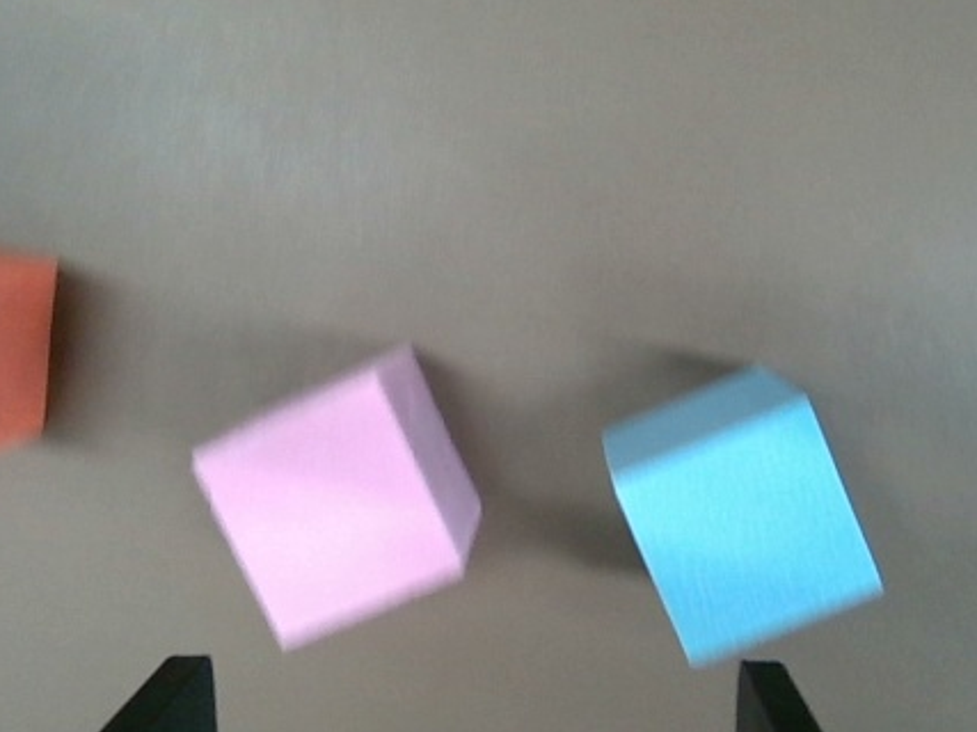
Q1. If a box is put right beside the loose pink cube at (339, 497) on its right-hand side in the picture, is it horizontally closer to the light blue cube at (744, 515) than the loose pink cube at (339, 497) is?
A1. Yes.

Q2. Suppose a light puff of air blows the loose pink cube at (339, 497) slightly toward the camera's left. Do the loose pink cube at (339, 497) and the light blue cube at (744, 515) end up closer together or further apart?
A2. Further apart.

